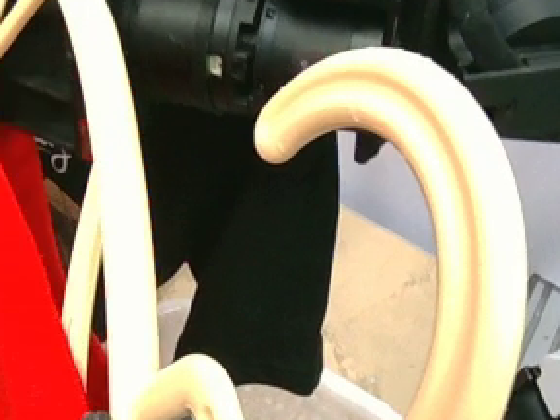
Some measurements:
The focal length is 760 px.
The z-distance from the camera to the spot at (422, 53) is 31 cm.
When the spot at (102, 34) and the spot at (419, 28) are compared by distance to the camera, the closer is the spot at (102, 34).
In camera coordinates, the spot at (214, 131) has a depth of 41 cm.
The spot at (300, 345) sits deeper in the scene than the spot at (135, 47), by 15 cm.
The spot at (123, 191) and the spot at (419, 28) sit about 18 cm from each other.
